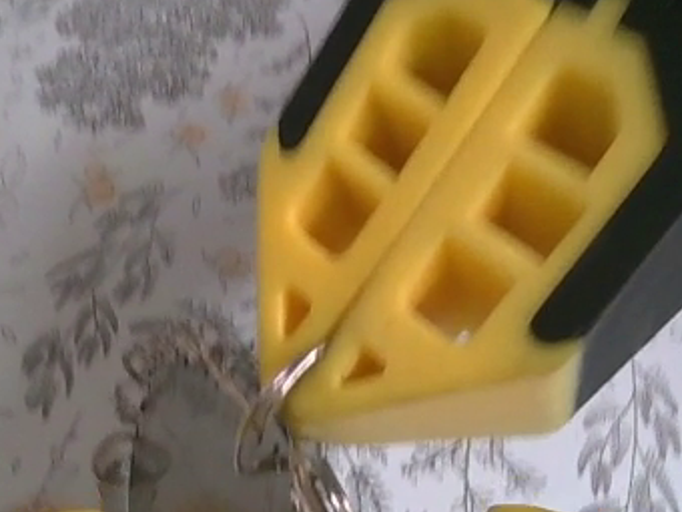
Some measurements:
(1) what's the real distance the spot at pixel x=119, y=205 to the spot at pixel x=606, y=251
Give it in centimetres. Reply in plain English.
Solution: About 24.4 centimeters apart.
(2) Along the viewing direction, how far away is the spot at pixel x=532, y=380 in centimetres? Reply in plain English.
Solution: That's 8.9 centimeters.
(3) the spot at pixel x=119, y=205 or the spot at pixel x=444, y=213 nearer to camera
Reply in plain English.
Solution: Should be the spot at pixel x=444, y=213.
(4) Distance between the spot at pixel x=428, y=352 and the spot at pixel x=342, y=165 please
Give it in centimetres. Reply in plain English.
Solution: ~2.7 centimeters
